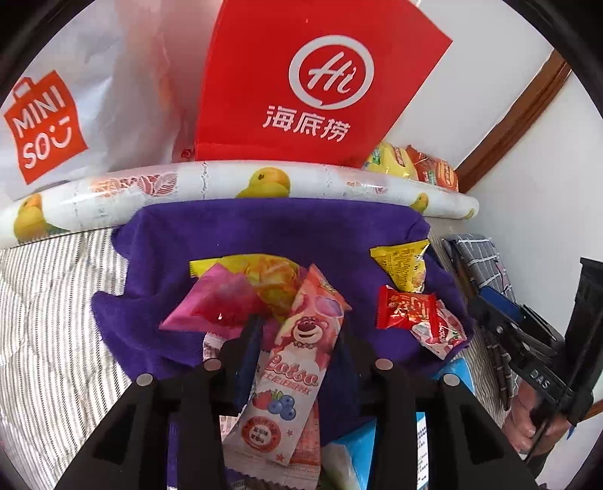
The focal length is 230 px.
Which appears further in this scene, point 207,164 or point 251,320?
point 207,164

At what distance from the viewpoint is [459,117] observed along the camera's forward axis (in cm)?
35.3

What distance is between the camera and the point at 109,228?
0.172 metres

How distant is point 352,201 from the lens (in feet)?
0.843

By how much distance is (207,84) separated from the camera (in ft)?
0.471

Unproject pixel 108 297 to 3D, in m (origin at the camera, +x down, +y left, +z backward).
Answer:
(0.023, 0.124, -0.114)

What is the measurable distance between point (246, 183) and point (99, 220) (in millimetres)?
141

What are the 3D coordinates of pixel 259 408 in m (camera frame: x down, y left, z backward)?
(0.057, 0.015, -0.077)

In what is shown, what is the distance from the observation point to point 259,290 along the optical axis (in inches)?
5.11

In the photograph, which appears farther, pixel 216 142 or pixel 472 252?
pixel 472 252

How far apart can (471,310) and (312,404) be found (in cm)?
15.9

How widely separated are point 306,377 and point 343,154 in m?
0.258

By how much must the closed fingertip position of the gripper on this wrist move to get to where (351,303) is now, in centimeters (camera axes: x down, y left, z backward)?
(0.6, -5.4, -9.3)

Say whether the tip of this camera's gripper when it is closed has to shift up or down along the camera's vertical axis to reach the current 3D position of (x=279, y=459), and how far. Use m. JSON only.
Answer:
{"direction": "down", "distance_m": 0.040}

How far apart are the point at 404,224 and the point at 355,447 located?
270mm

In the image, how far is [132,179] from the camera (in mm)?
146

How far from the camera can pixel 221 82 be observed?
0.480 feet

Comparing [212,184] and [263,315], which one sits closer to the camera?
[263,315]

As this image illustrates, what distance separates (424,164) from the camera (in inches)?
16.01

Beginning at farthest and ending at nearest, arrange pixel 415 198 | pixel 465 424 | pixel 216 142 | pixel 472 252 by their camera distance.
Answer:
pixel 472 252, pixel 415 198, pixel 216 142, pixel 465 424

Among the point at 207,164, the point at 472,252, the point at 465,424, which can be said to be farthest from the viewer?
the point at 472,252

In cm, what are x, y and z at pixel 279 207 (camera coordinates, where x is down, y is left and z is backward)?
(-5.2, 1.6, -21.7)

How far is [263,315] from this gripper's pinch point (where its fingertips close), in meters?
0.020

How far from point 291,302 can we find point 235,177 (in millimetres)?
120

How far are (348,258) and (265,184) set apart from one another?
0.393 ft

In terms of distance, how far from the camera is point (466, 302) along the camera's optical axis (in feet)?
1.024

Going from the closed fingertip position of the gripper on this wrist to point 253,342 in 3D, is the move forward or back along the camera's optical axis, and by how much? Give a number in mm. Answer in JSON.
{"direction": "back", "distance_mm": 35}
